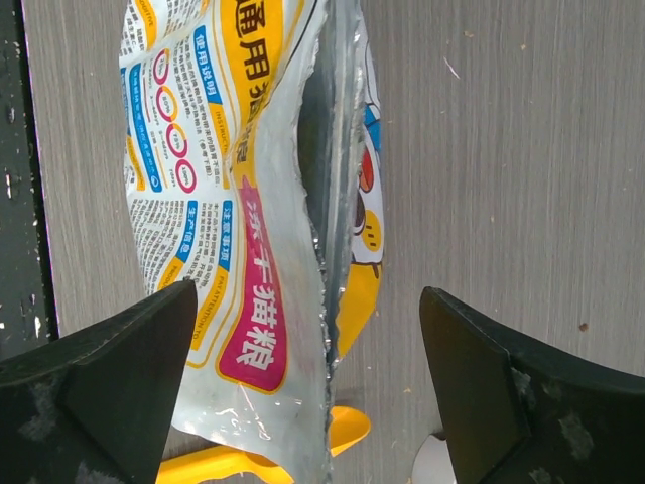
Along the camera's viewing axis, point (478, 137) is 443 millimetres out.
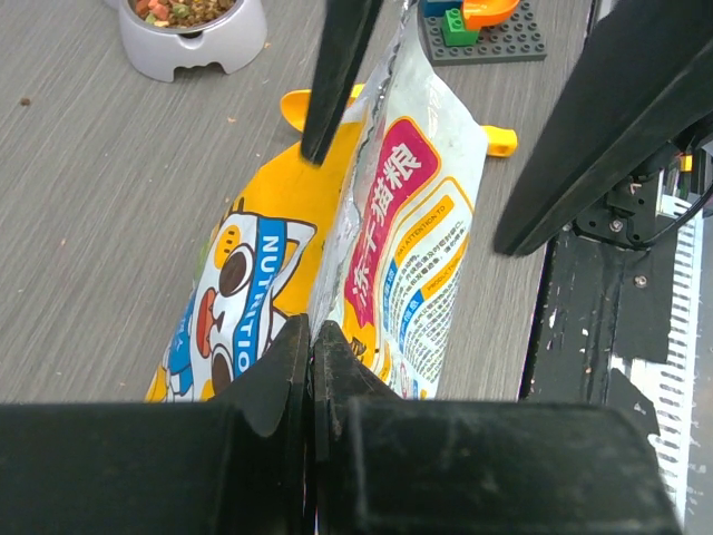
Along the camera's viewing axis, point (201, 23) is 497 millimetres out.
